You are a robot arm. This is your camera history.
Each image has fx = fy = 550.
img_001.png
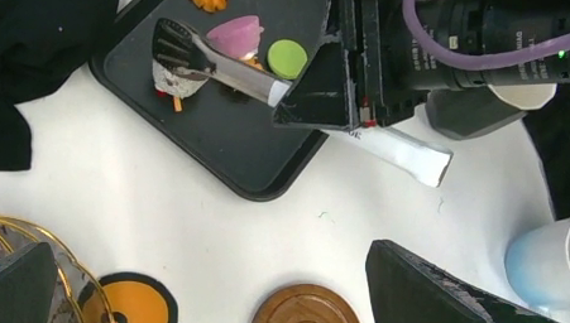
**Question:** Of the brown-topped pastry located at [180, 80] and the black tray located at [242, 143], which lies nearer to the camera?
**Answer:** Of the black tray located at [242, 143] and the brown-topped pastry located at [180, 80], the one nearer the lens is the brown-topped pastry.

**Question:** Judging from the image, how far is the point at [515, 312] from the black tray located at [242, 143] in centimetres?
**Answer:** The segment joining the point at [515, 312] and the black tray located at [242, 143] has a length of 46.5 cm.

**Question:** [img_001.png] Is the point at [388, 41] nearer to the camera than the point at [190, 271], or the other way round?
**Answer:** Weighing the point at [190, 271] against the point at [388, 41] for camera distance, the nearer is the point at [388, 41].

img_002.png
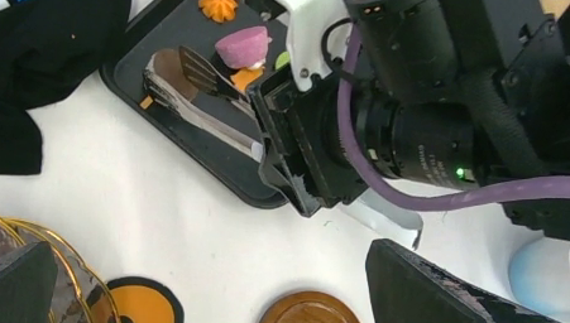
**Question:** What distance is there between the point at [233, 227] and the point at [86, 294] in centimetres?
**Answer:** Going straight from the point at [233, 227] to the point at [86, 294] covers 15.1 cm.

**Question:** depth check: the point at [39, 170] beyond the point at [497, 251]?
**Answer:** No.

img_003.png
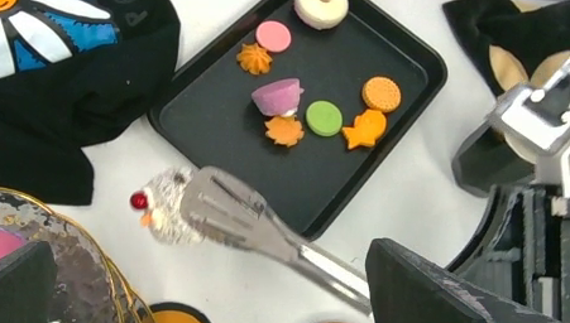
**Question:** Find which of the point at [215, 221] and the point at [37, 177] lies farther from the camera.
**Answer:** Depth comparison of the point at [215, 221] and the point at [37, 177]: the farther is the point at [37, 177].

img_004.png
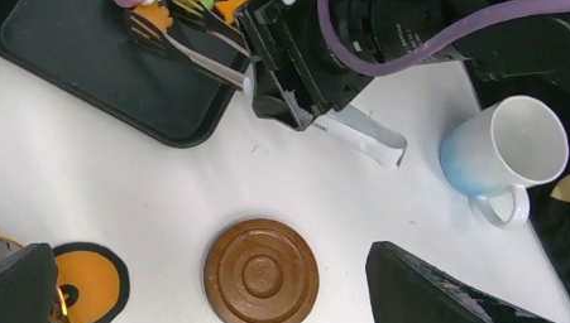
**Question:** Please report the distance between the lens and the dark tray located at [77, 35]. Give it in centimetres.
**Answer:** In camera coordinates, the dark tray located at [77, 35] has a depth of 51.5 cm.

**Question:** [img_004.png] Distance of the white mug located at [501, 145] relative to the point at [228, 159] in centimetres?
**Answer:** The distance from the point at [228, 159] to the white mug located at [501, 145] is 27.9 cm.

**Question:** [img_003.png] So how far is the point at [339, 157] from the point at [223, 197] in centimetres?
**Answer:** The actual distance between the point at [339, 157] and the point at [223, 197] is close to 31.7 cm.

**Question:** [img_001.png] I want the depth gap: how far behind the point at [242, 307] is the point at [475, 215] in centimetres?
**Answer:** The depth offset of the point at [475, 215] relative to the point at [242, 307] is 11.3 cm.

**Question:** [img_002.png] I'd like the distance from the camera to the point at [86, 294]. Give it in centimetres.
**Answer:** In camera coordinates, the point at [86, 294] has a depth of 46.8 cm.

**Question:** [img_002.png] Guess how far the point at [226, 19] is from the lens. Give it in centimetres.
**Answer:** Relative to the camera, the point at [226, 19] sits at a depth of 60.3 cm.

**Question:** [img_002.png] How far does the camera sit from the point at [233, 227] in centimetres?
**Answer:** The point at [233, 227] sits 53.0 cm from the camera.

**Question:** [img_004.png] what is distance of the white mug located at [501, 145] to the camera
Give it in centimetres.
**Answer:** The white mug located at [501, 145] lies at roughly 58.6 cm from the camera.

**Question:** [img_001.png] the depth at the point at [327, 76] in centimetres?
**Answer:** The camera is separated from the point at [327, 76] by 37.6 cm.

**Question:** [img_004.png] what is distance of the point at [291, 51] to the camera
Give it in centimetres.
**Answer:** In camera coordinates, the point at [291, 51] has a depth of 36.8 cm.

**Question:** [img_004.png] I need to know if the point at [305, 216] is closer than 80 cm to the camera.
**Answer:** Yes.

